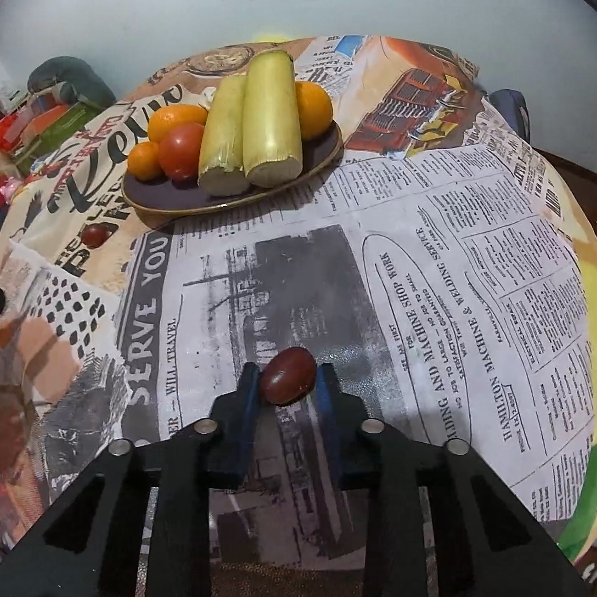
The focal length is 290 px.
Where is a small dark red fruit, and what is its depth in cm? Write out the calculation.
Pixel: (289, 374)
Opposite edges: (272, 358), (303, 397)
Apparent size = sqrt((303 - 272)^2 + (397 - 358)^2) = 50 px
Actual size ≈ 2.1 cm
Distance from the camera = focal length * actual size / apparent size = 290 * 2.1 / 50 = 12.2 cm
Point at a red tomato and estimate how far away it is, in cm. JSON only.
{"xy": [181, 149], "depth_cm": 17.7}
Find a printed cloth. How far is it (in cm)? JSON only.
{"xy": [454, 275], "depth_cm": 13.6}
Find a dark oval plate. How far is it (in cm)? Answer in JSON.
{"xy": [183, 197], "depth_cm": 19.3}
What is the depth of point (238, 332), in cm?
13.8
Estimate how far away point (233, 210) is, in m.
0.18
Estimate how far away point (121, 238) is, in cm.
19.8
